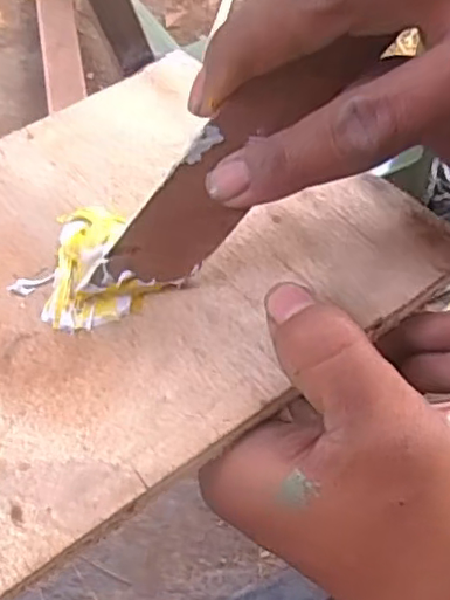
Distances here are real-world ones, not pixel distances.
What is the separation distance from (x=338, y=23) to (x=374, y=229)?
7.3 centimetres

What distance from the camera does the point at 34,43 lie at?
4.356 ft

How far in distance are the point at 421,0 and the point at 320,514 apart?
13.7 centimetres

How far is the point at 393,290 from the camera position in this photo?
0.225 metres

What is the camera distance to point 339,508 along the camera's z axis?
18.6 centimetres

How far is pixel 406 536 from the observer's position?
0.185 meters

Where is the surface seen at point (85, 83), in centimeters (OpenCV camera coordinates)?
(-25.3, -38.5, 128.7)

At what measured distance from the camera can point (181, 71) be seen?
0.990 feet

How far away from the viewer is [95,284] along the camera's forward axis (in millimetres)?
220

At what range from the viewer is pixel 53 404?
0.650ft

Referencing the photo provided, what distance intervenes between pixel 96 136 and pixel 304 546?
0.173 m

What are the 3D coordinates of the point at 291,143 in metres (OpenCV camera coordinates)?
(0.019, -0.044, 0.203)

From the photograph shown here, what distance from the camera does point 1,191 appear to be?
0.258m

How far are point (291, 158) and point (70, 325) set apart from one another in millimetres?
83

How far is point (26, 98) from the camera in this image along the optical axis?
128.8cm

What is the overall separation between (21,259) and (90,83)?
1143mm

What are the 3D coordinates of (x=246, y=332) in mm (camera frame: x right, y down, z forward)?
(6, 11, 215)

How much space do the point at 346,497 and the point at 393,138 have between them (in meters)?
0.097
